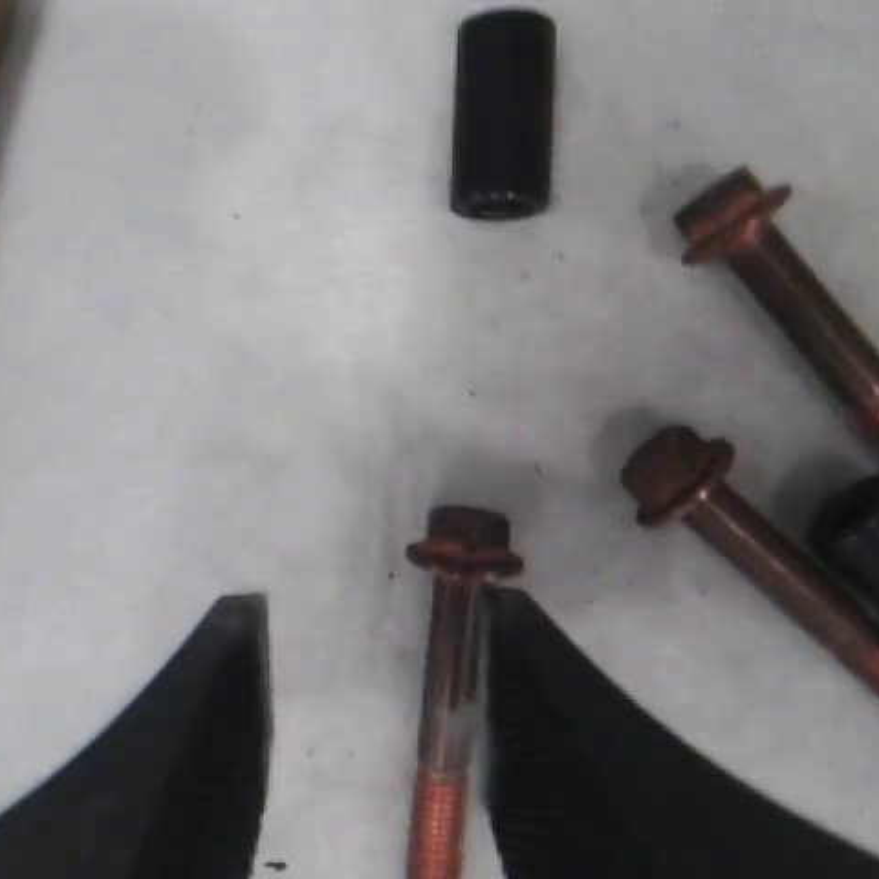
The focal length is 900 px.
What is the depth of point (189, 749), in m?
0.079
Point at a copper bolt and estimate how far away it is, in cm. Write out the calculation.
Location: (455, 704)
Endpoints: (465, 506), (465, 821)
Apparent span = 821 − 506 = 315 px
Actual span ≈ 5.6 cm
Distance from the camera = focal length × actual span / apparent span = 900 × 5.6 / 315 = 16.0 cm
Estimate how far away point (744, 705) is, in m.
0.164
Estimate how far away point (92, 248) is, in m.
0.183
